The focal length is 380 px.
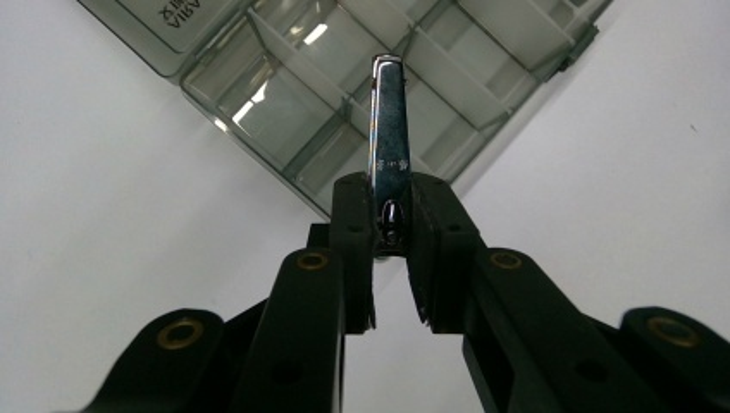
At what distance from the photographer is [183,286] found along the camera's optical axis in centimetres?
21.1

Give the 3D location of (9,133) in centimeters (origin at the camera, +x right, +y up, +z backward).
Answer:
(-19.7, 4.1, -20.5)

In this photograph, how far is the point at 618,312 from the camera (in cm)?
23.0

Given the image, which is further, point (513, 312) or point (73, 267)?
point (73, 267)

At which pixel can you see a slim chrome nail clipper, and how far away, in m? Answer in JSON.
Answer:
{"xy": [389, 145], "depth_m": 0.099}

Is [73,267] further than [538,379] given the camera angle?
Yes

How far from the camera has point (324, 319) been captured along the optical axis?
0.197 feet

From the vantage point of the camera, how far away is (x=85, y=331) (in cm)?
20.6

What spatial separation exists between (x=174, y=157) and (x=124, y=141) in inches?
1.14

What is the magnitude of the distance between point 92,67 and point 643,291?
35.3 cm

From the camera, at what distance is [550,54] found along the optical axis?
19.8cm

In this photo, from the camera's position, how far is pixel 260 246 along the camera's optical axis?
21.4 centimetres

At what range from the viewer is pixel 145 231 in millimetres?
210

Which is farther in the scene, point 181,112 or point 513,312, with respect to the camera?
point 181,112

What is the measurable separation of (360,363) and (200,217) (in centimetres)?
12.5

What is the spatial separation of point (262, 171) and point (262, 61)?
0.208 ft

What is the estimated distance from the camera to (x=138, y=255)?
0.209 metres

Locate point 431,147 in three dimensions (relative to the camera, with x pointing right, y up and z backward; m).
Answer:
(0.039, 0.035, -0.221)
